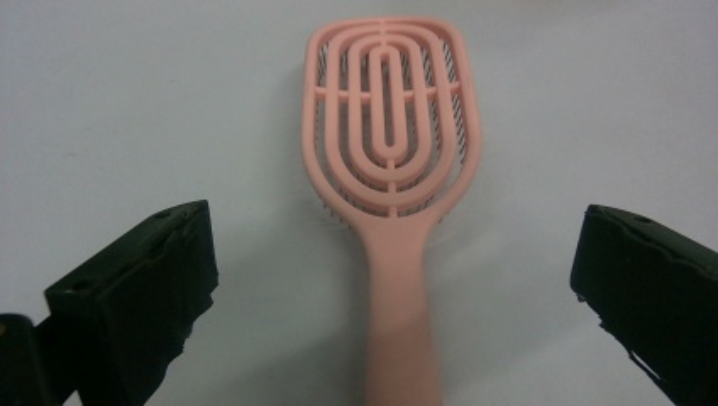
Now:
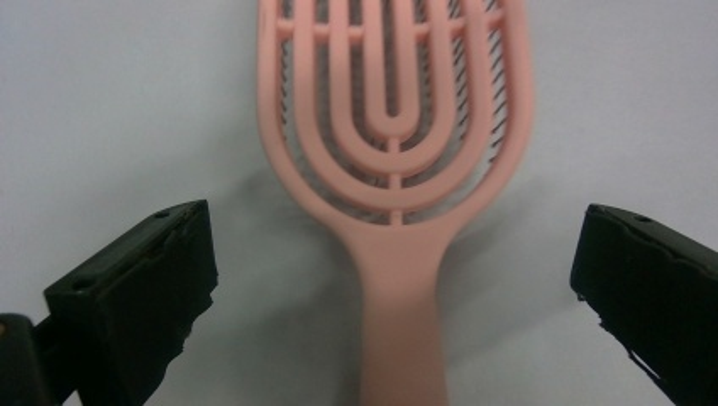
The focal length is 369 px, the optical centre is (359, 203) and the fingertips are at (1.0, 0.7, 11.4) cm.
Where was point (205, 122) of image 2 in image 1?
[258, 161]
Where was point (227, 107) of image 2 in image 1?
[277, 147]
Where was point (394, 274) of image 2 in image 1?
[392, 253]
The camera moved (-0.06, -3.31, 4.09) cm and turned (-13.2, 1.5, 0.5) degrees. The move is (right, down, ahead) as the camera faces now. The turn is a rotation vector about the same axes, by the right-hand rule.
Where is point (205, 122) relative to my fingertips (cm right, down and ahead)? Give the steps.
Match in image 1: (258, 161)
Lens distortion: small
Corrected for the turn = (258, 161) rotated by (13.2, -1.5, -0.5) degrees = (241, 71)
Shift in y = 71 − 122 = -51 px
Pixels from centre = 71 − 203 = -132 px
Depth = (focal length × move down − pixels from centre × move ahead) ÷ shift = (369 × (-3.31) − (-132) × 4.09) ÷ (-51) = (-1221.39 − (-539.88)) ÷ (-51) = -681.51 ÷ (-51) = 13.4 cm
Right of the camera = (x − centre x) × depth ÷ focal length = (205 − 359) × 13.4 ÷ 369 = -5.6 cm
Down from the camera = (y − centre y) × depth ÷ focal length = (122 − 203) × 13.4 ÷ 369 = -2.9 cm
From the fingertips = (right, down, depth) − fingertips = (-5.6, -2.9, 13.4) − (1.0, 0.7, 11.4) = (-6.6, -3.6, 2.0) cm
Between the fingers? no
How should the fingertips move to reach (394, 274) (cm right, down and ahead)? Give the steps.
Match in image 1: (392, 253)
Lens distortion: small
Corrected for the turn = (392, 253) rotated by (13.2, -1.5, -0.5) degrees = (382, 167)
Shift in y = 167 − 274 = -107 px
Pixels from centre = 167 − 203 = -36 px
Depth = (focal length × move down − pixels from centre × move ahead) ÷ shift = (369 × (-3.31) − (-36) × 4.09) ÷ (-107) = (-1221.39 − (-147.24)) ÷ (-107) = -1074.15 ÷ (-107) = 10.0 cm
Right of the camera = (x − centre x) × depth ÷ focal length = (394 − 359) × 10.0 ÷ 369 = 0.9 cm
Down from the camera = (y − centre y) × depth ÷ focal length = (274 − 203) × 10.0 ÷ 369 = 1.9 cm
From the fingertips = (right, down, depth) − fingertips = (0.9, 1.9, 10.0) − (1.0, 0.7, 11.4) = (-0.1, 1.2, -1.4) cm
Between the fingers? yes
